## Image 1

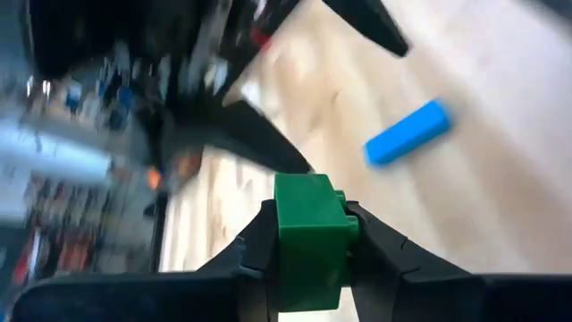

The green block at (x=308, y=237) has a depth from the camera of 3.1 inches.
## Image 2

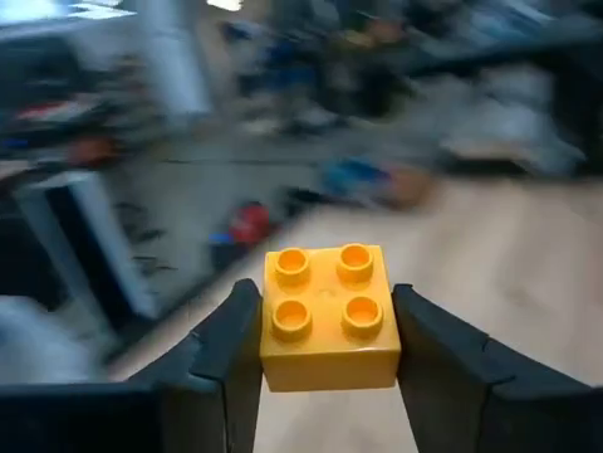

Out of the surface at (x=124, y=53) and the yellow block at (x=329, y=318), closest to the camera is the yellow block at (x=329, y=318).
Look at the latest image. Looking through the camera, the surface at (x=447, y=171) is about 26.0 inches away.
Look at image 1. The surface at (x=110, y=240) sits 137.2 inches from the camera.
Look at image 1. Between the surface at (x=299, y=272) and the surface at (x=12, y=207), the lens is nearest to the surface at (x=299, y=272).
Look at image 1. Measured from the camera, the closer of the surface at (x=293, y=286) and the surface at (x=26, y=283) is the surface at (x=293, y=286).
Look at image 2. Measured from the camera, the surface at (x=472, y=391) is 2.5 inches away.
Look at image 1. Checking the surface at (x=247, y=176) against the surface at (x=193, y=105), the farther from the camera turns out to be the surface at (x=247, y=176).
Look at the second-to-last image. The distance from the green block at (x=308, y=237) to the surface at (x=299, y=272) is 0.4 inches.
